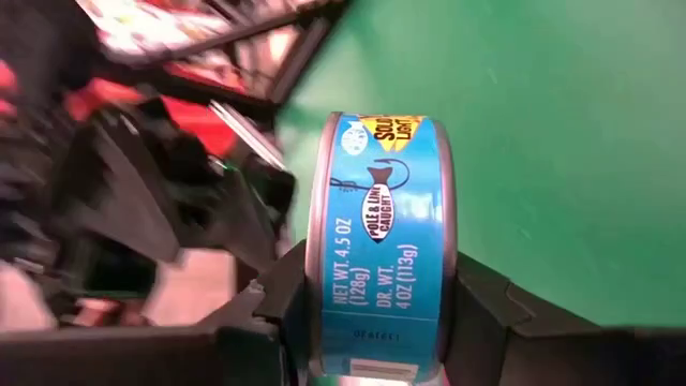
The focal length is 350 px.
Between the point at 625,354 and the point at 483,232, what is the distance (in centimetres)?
23.7

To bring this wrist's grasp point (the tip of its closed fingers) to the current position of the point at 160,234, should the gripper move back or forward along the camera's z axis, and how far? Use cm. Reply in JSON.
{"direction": "forward", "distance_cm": 2.8}

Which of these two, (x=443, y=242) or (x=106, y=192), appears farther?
(x=106, y=192)

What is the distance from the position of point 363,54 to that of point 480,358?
16.63 inches

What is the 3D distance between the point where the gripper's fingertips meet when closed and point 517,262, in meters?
0.173

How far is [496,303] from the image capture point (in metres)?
0.067

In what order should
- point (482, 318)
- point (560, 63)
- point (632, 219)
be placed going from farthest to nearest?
point (560, 63), point (632, 219), point (482, 318)

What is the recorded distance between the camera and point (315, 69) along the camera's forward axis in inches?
21.67

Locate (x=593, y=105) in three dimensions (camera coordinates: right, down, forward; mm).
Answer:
(153, -53, 211)

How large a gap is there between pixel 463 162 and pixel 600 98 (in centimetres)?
10.3

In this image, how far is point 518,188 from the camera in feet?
0.805

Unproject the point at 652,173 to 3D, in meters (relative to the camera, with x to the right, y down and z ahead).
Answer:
(0.165, -0.010, 0.184)

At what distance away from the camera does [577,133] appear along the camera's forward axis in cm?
21.7

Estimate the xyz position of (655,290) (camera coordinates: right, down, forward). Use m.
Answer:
(0.161, 0.050, 0.177)

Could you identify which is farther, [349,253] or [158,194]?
[158,194]

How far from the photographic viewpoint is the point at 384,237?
79 mm

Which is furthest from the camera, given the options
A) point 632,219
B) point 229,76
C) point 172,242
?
point 229,76

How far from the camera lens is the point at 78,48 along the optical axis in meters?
0.218

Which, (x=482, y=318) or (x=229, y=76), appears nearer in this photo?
(x=482, y=318)

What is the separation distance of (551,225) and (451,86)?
0.149 meters

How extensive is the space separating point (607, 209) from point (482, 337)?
178 mm

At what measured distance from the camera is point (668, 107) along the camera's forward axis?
0.182 metres

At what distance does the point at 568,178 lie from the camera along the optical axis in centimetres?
21.8

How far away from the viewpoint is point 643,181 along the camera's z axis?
18.6 centimetres

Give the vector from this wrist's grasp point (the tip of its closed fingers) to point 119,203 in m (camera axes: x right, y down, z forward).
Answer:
(-0.107, -0.014, 0.040)

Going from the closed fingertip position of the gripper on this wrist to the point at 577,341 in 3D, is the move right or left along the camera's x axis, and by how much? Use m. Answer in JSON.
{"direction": "right", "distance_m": 0.021}
